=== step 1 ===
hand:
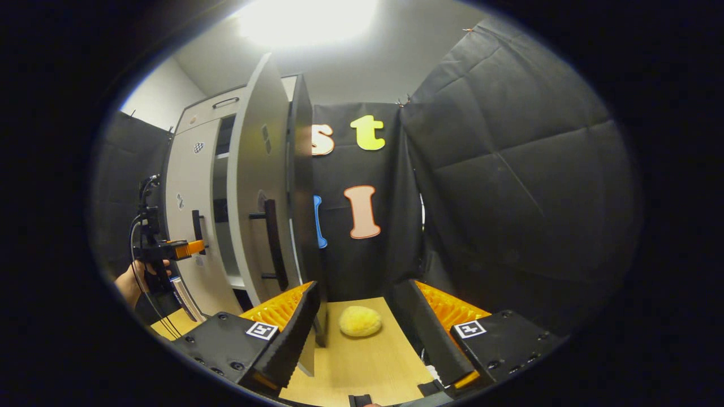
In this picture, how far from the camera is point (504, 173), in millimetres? That's 374 mm.
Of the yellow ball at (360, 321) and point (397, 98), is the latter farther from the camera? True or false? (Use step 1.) True.
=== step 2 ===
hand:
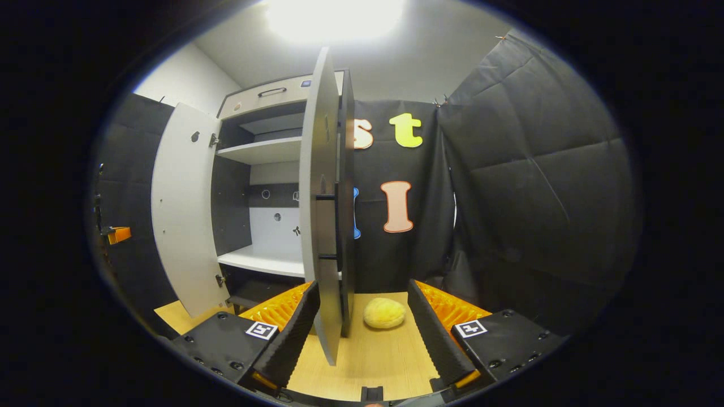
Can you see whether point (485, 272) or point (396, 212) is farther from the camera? Point (396, 212) lies farther out.
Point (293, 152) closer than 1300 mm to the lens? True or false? True.
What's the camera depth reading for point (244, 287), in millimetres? It's 551 mm away.
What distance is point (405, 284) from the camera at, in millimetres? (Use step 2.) 898 mm, roughly.
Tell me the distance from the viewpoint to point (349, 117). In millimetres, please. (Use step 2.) Approximately 485 mm.
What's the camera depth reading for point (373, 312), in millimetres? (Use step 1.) Around 542 mm.
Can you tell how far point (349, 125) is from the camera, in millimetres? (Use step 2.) It's roughly 509 mm from the lens.
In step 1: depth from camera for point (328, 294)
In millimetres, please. 830 mm.
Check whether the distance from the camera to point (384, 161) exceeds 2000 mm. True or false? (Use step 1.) False.
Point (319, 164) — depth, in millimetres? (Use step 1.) Roughly 885 mm from the viewpoint.
